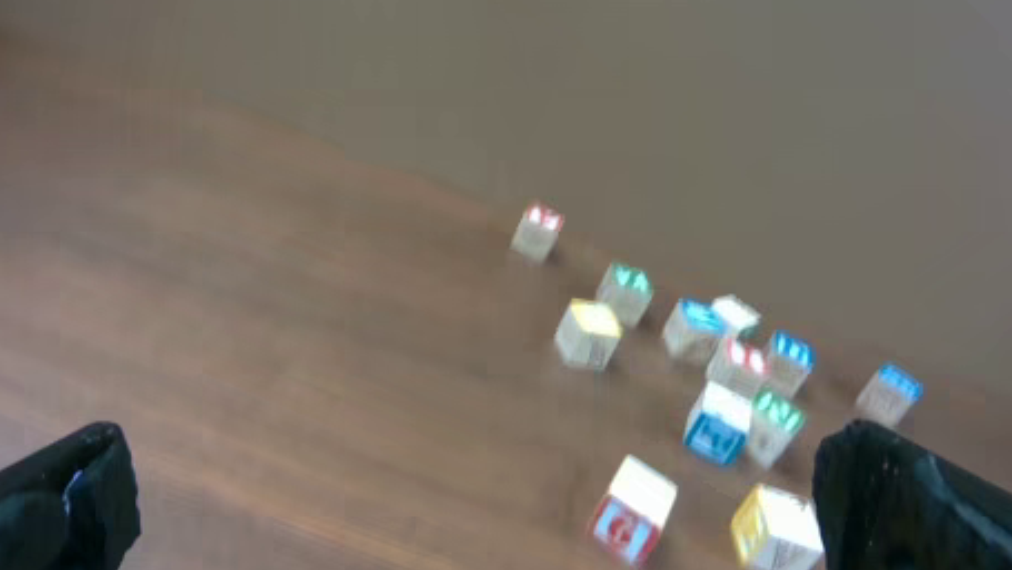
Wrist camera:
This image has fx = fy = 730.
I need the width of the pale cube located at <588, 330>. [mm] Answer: 39 millimeters
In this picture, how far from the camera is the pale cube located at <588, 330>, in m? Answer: 0.463 meters
